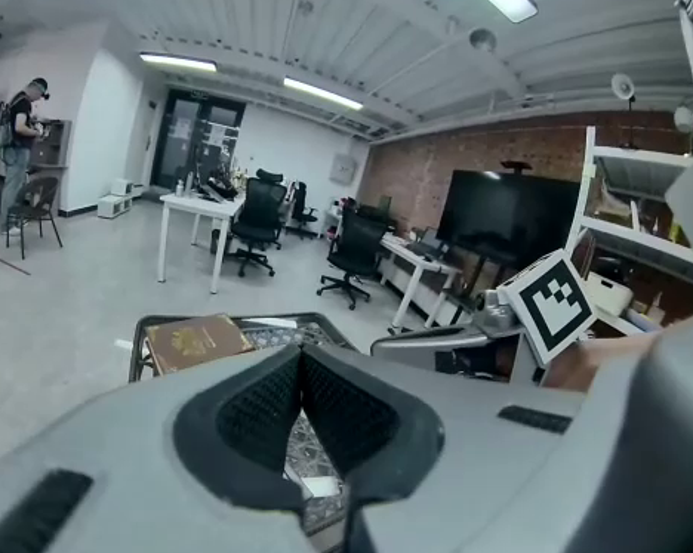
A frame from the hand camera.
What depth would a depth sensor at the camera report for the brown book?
The depth is 0.43m.
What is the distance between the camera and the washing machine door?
I don't see the washing machine door anywhere in the frame.
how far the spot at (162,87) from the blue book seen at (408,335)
I can't see the blue book here.
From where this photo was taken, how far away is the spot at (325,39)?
Depth: 1.71m.
